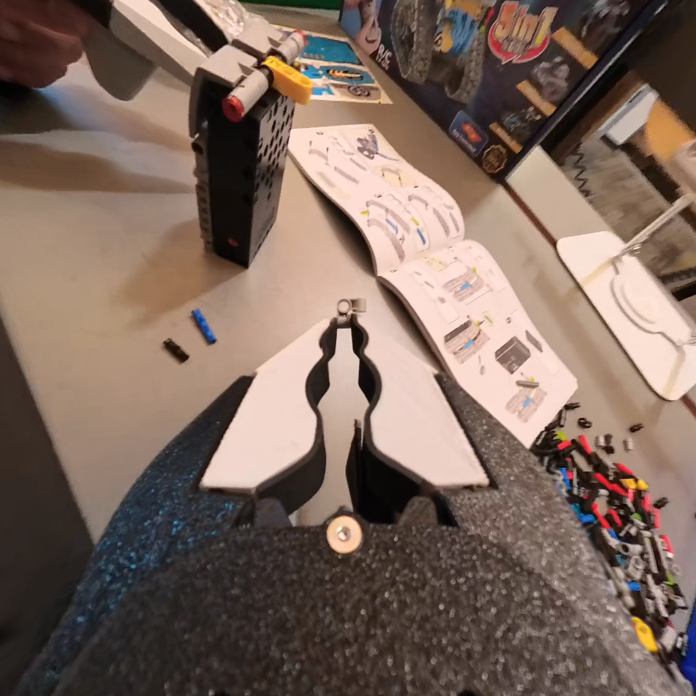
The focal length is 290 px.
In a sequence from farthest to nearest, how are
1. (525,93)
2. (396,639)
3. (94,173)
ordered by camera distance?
(525,93) > (94,173) > (396,639)

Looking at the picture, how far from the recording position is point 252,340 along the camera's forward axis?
0.642 feet

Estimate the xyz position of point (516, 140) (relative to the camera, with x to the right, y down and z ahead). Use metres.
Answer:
(0.199, -0.246, 0.346)

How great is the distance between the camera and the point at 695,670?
196 mm

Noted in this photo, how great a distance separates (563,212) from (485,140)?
16.1 cm

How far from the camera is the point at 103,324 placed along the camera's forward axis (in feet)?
0.56

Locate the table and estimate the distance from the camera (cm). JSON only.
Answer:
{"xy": [94, 263], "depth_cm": 18.1}

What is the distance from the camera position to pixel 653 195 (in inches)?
102.89

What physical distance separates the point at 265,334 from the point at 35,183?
173 millimetres

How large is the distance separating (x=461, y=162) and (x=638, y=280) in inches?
11.43

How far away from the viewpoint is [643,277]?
16.14 inches

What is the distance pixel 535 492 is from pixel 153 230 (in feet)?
0.82

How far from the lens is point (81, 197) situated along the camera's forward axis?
194 mm

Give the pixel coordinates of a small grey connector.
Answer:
(351, 309)

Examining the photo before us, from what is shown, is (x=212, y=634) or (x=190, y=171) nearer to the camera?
(x=212, y=634)

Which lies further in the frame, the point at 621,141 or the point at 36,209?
the point at 621,141

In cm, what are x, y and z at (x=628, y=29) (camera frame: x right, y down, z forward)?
(23.8, -27.0, 24.8)

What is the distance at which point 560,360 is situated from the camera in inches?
11.35

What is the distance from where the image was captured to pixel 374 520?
0.17 meters
